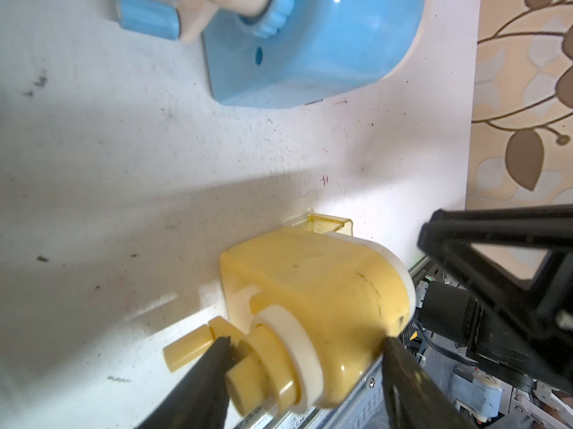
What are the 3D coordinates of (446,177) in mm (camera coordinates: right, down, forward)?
(253, -54, 357)

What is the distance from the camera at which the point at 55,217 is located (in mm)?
94

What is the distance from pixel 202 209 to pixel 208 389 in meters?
0.07

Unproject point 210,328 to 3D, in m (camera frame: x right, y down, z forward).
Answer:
(-0.035, 0.050, 0.115)

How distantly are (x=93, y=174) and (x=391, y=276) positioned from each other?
12.6 cm

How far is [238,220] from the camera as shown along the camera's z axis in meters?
0.14

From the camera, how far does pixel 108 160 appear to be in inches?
3.98

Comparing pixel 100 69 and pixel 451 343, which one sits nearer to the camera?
pixel 100 69

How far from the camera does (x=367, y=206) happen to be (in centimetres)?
22.3

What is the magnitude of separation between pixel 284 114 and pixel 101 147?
0.305ft

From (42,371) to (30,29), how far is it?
112 millimetres

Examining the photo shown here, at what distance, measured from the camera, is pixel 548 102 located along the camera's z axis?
38.7 cm

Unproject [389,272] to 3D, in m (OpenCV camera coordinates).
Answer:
(0.046, 0.024, 0.103)

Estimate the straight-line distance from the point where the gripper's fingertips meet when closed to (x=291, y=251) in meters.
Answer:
0.04

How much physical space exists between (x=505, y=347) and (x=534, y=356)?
17.2cm

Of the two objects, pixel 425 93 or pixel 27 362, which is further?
pixel 425 93

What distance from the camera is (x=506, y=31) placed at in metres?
0.41

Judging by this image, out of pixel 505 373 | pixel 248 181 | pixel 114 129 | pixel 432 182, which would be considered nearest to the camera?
pixel 114 129

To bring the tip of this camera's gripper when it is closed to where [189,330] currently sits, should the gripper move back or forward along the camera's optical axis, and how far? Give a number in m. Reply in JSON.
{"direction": "forward", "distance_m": 0.036}

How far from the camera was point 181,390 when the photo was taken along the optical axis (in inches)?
2.78

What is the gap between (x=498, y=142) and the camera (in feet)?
1.48

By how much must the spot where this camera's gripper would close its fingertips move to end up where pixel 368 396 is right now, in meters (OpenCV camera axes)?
(0.083, 0.139, 0.165)

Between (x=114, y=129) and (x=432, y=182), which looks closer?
(x=114, y=129)

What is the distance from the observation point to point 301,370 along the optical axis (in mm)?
81

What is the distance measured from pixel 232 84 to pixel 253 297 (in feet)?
0.29

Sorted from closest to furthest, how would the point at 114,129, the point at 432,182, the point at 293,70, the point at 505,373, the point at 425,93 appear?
the point at 293,70 → the point at 114,129 → the point at 505,373 → the point at 425,93 → the point at 432,182

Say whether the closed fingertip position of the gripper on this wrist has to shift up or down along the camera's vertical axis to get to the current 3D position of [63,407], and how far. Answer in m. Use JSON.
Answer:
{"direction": "down", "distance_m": 0.021}
